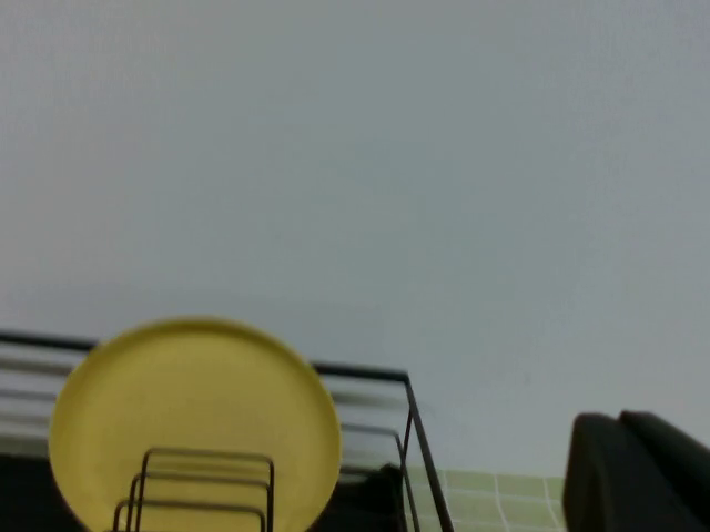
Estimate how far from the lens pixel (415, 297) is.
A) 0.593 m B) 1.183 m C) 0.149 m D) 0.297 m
A
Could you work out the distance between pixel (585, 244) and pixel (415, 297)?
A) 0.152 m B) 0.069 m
A
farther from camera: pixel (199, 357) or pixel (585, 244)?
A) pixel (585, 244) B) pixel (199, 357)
A
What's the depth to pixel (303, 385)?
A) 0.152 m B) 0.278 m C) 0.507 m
C
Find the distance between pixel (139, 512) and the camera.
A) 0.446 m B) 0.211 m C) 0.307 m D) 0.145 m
A
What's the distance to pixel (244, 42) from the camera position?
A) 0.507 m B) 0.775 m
A
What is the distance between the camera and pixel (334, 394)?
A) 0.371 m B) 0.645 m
B
